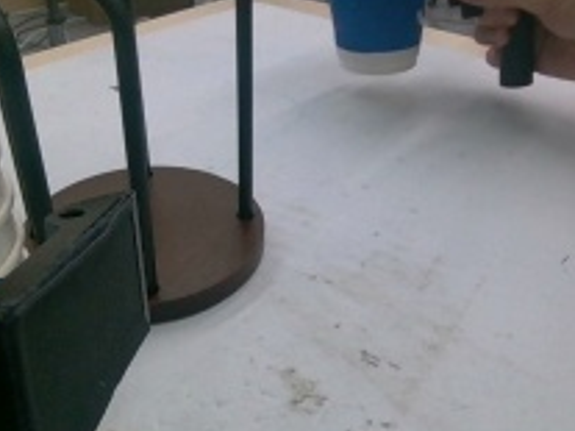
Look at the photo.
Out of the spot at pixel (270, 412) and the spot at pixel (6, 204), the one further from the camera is the spot at pixel (270, 412).
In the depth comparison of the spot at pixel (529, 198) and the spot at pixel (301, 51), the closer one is the spot at pixel (529, 198).
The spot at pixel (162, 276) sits 25.2 cm from the camera.
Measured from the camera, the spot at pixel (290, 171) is 35.0 cm away.
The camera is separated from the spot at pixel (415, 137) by 39.5 cm.
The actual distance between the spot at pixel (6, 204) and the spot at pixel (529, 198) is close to 26.9 cm.
